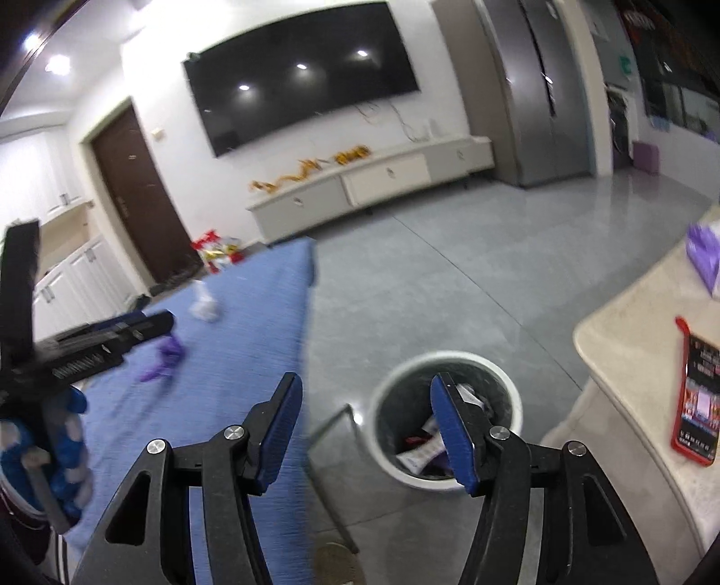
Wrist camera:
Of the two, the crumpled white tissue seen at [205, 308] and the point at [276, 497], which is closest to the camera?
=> The point at [276, 497]
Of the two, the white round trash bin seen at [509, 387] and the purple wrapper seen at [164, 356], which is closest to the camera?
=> The purple wrapper
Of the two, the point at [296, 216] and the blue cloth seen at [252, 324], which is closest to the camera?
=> The blue cloth seen at [252, 324]
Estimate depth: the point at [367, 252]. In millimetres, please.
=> 1483 millimetres
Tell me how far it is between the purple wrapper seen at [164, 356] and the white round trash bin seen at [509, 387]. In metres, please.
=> 0.526 metres
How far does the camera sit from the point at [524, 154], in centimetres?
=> 149.8 centimetres
